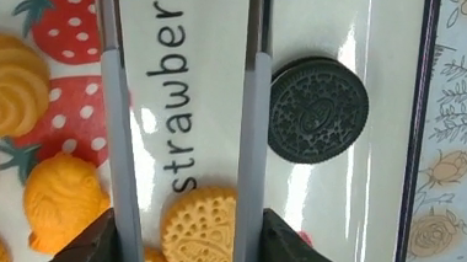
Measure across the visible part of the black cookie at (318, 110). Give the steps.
Physical span ≈ 4.4 cm
Opposite edges: (318, 58), (318, 161)
Span in pixels = 161 − 58 = 103 px
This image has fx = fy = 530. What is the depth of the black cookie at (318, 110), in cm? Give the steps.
Distance = focal length × physical span / span in pixels = 530 × 4.4 / 103 = 22.6 cm
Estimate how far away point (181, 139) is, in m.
0.231
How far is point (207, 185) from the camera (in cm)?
24.2
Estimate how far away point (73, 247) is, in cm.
11.2
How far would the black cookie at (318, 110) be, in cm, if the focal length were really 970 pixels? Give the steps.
Distance = focal length × physical span / span in pixels = 970 × 4.4 / 103 = 41.4 cm
